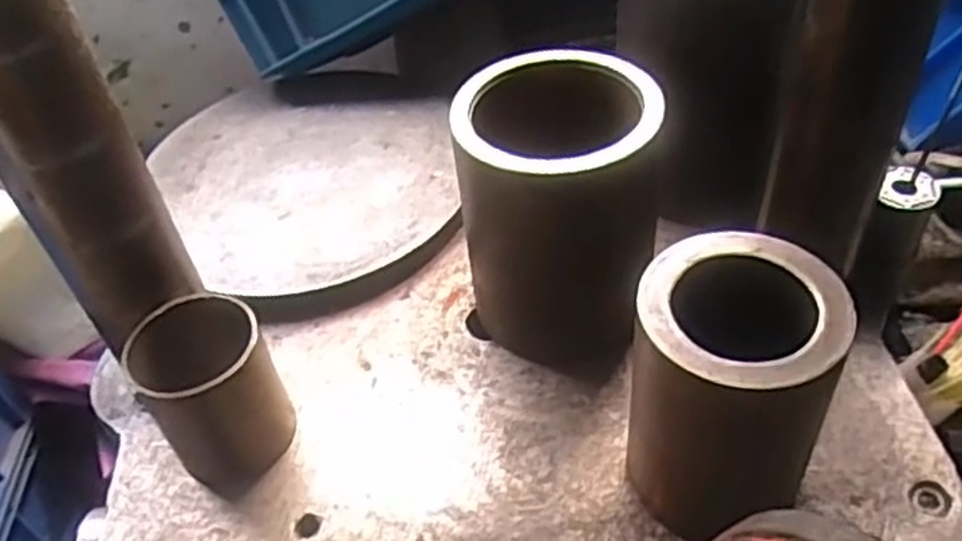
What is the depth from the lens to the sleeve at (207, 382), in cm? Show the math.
Opposite edges: (160, 305), (270, 469)
Physical span across the view ≈ 11.1 cm
Span in the image = √((270 - 160)² + (469 - 305)²) = 197 px
Focal length ≈ 820 px
Distance = focal length · physical span / span in the image = 820 · 11.1 / 197 = 46.2 cm
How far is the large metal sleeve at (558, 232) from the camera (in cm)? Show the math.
Opposite edges: (566, 48), (543, 365)
Physical span across the view ≈ 18.7 cm
Span in the image = √((566 - 543)² + (365 - 48)²) = 318 px
Distance = focal length · physical span / span in the image = 820 · 18.7 / 318 = 48.2 cm
